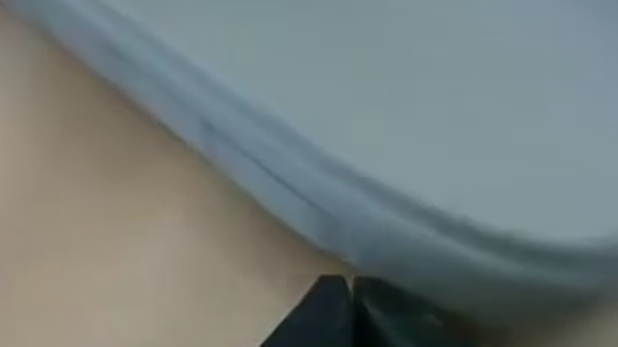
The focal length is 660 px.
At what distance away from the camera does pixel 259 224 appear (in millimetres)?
121

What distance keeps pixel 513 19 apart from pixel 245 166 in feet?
0.244

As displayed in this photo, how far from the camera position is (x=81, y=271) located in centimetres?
11.0

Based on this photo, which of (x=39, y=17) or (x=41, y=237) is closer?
(x=41, y=237)

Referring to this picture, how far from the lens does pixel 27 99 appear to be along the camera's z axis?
130 mm

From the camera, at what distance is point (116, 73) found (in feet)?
0.438

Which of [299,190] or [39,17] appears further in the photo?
[39,17]

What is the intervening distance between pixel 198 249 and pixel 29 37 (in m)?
0.064

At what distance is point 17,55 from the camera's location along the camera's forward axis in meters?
0.136

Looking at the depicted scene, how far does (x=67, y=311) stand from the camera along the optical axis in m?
0.106

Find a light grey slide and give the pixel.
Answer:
(307, 47)

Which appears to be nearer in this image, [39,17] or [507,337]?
[507,337]

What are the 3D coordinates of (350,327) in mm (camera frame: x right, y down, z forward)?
(5, 21, 86)

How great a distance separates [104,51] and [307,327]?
7.8 centimetres

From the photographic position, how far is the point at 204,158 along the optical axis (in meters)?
0.128

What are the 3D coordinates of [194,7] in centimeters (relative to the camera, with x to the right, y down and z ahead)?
(-2.5, -3.6, 14.1)

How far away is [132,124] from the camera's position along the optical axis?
5.13 inches
